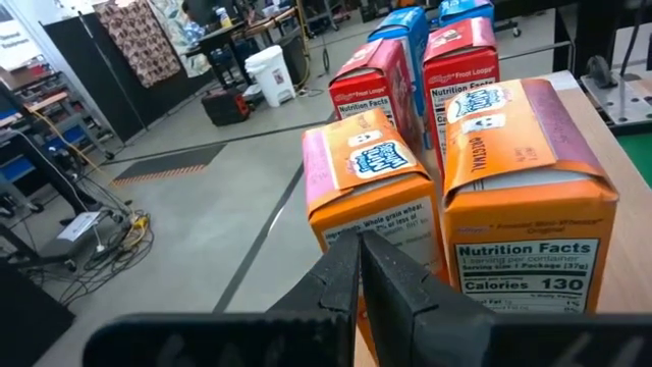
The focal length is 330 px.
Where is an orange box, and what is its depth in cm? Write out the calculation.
Position in the image: (370, 185)
Opposite edges: (308, 210), (434, 192)
Apparent span = sqrt((434 - 308)^2 + (210 - 192)^2) = 127 px
Actual span ≈ 4.0 cm
Depth = focal length * actual span / apparent span = 330 * 4.0 / 127 = 10.4 cm
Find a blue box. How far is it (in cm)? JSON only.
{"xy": [403, 25], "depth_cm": 28.5}
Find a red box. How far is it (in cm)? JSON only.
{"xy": [370, 86], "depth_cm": 21.0}
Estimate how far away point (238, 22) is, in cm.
378.1
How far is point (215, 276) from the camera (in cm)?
183.1
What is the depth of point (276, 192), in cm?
235.5
